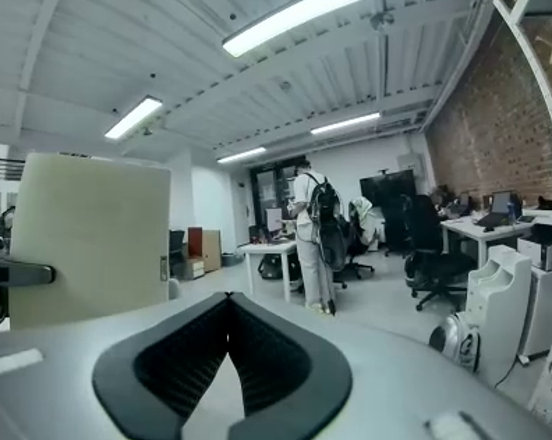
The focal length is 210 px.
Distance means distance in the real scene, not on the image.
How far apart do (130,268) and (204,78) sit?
8.848ft

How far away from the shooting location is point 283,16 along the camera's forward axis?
3.616 feet

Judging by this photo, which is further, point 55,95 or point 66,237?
point 55,95

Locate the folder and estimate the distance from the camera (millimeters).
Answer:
[89,240], 224 millimeters

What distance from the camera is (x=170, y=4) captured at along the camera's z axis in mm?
1021

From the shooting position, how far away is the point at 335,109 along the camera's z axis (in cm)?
368.7

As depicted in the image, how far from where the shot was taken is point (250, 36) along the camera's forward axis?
1254 mm

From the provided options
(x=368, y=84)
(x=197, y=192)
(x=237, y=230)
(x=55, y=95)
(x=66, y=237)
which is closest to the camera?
(x=66, y=237)

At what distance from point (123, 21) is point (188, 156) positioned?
340.1cm

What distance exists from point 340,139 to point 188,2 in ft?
15.19

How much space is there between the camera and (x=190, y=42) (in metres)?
1.51

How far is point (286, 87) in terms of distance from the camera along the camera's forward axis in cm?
270.0

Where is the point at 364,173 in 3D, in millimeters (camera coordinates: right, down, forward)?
(2258, -1120, 5216)

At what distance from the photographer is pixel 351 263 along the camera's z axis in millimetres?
3699

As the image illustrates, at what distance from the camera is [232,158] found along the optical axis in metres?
4.43

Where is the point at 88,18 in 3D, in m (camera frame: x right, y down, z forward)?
(-1.458, -1.633, 0.804)

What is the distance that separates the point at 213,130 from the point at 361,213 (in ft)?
10.15

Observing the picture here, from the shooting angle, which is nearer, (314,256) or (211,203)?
(314,256)
